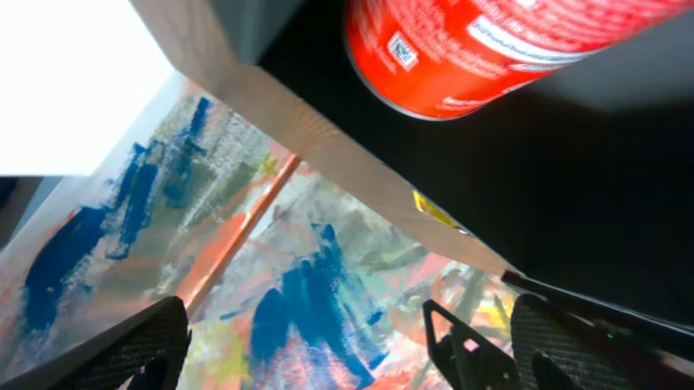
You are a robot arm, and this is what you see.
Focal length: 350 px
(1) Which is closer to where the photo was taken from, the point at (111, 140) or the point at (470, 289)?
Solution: the point at (111, 140)
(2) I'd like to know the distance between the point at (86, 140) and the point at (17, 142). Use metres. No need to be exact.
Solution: 0.21 metres
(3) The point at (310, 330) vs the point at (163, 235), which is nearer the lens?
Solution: the point at (163, 235)
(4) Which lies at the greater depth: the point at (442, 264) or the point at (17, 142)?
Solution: the point at (442, 264)
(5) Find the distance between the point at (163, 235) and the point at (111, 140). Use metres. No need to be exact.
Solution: 0.30 metres
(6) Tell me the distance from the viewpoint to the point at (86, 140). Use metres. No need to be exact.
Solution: 0.82 metres
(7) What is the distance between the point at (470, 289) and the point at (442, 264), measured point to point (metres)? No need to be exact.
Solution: 0.17 metres
